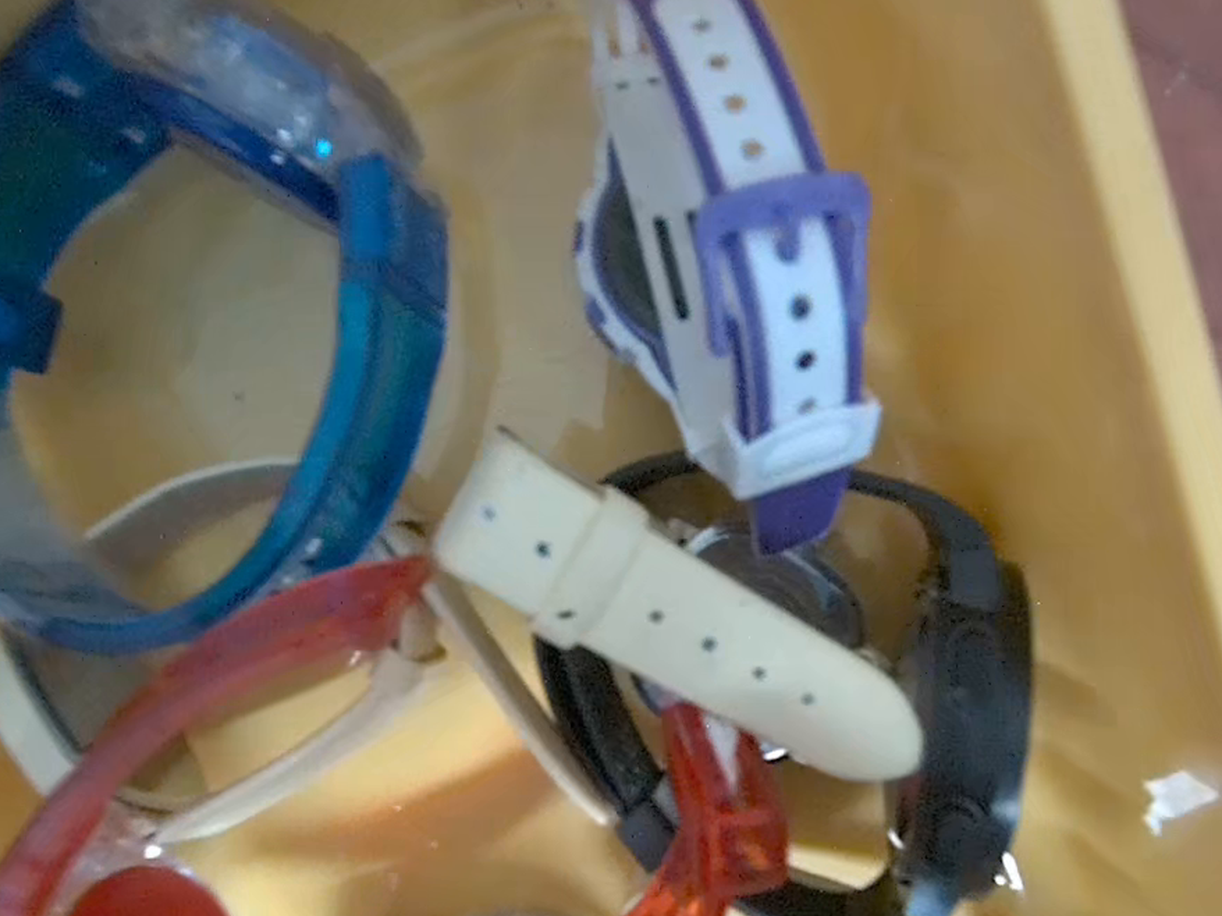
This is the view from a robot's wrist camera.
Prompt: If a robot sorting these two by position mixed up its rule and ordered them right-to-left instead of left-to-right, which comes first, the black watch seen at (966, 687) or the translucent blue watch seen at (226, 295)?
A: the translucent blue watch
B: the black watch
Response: B

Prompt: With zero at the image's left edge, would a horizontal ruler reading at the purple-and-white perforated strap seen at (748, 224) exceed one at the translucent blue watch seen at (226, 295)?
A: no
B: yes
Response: B

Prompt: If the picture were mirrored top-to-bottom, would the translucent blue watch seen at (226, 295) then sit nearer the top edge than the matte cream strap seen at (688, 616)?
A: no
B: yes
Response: A

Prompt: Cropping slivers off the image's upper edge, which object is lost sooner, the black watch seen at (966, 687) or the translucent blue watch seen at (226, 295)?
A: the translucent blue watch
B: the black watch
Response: A

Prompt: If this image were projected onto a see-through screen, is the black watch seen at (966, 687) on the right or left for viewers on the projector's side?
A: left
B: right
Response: B

